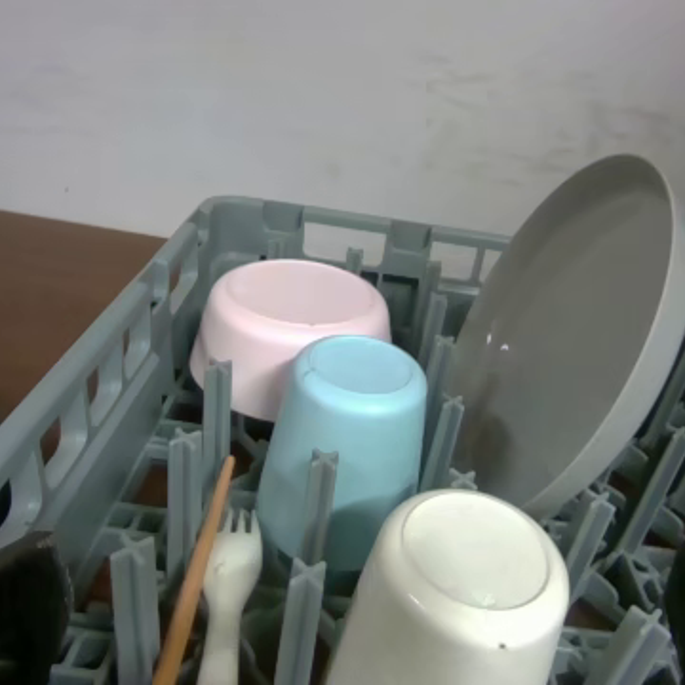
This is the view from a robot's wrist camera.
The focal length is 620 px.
Query: Is the chopstick sitting left or right of the fingertips?
Result: Left.
Query: Estimate how far the fork sits to the left or right of the gripper tips. Roughly is fine.
Result: Left 0.05m.
Query: Estimate depth: the chopstick. Roughly is fine.
Result: 0.23m.
Query: 0.061m forward along the gripper axis — would that still leave it short of the fork?
Result: Yes.
